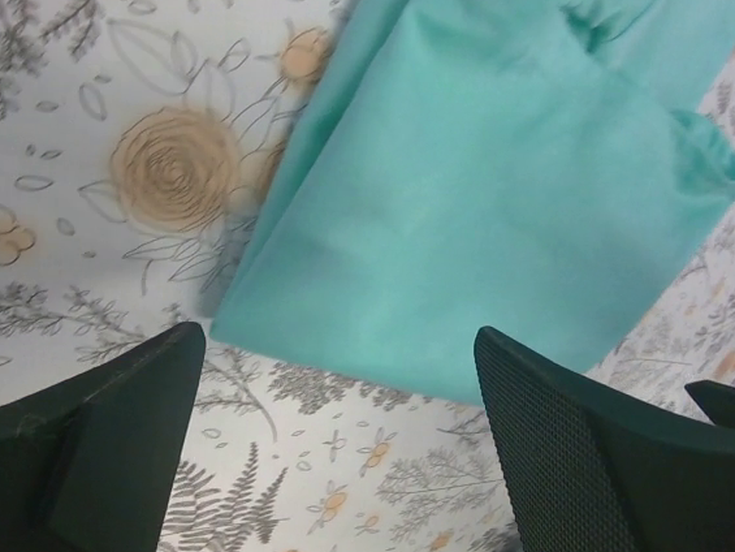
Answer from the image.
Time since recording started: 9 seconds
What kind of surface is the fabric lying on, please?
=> It is lying on a white surface with a printed pattern of flowers and leaves.
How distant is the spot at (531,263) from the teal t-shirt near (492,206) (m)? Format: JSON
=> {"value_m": 0.042}
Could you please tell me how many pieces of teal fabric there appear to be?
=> There appears to be one piece of teal fabric.
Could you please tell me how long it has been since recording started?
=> It has been 9 seconds since recording started.
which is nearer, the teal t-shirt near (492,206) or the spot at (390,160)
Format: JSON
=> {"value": "spot at (390,160)"}
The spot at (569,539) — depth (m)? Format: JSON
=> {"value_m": 0.089}
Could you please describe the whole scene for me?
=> A piece of teal fabric lies partly folded on a white surface printed with flowers, leaves and ferns. The dark, textured fingers of a gripper reach in from the bottom of the view.
